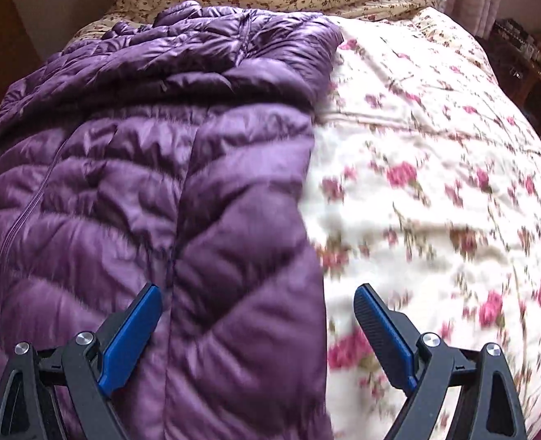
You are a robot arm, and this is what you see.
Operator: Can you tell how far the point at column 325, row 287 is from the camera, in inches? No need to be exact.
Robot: 5in
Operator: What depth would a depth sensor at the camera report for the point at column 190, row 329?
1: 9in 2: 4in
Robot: 2
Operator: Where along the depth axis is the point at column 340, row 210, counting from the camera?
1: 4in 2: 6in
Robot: 2
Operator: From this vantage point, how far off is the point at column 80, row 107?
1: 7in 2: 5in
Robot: 1
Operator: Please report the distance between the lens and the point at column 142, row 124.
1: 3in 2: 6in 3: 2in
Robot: 2
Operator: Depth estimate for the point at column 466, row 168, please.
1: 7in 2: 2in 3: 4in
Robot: 1
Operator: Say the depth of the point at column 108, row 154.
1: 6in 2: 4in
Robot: 1
